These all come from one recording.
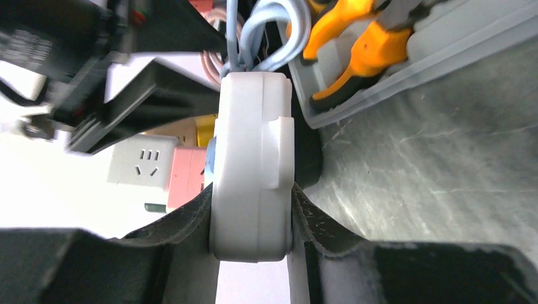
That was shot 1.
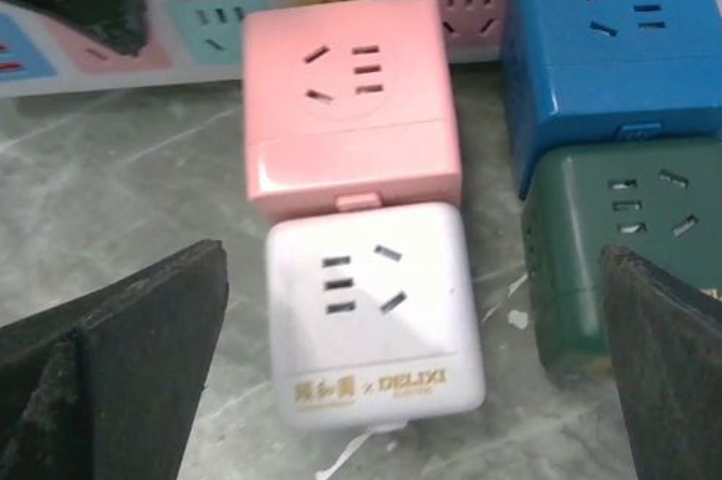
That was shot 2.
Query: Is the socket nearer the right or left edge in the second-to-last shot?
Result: left
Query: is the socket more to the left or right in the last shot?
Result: right
